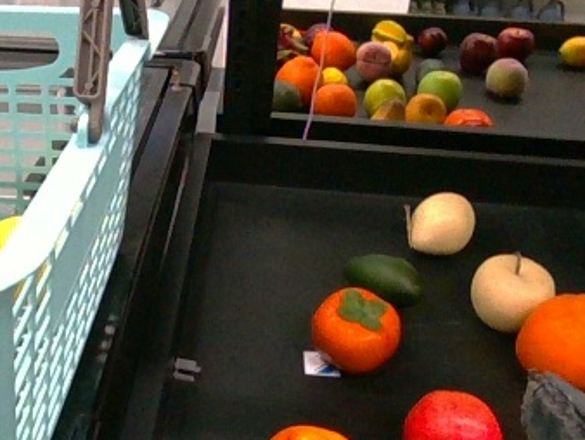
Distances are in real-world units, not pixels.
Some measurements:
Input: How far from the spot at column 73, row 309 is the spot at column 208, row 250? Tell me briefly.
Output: 19.4 inches or so.
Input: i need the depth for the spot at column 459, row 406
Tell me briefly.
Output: Roughly 23.2 inches from the viewpoint.
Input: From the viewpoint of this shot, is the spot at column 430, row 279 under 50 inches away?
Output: Yep.
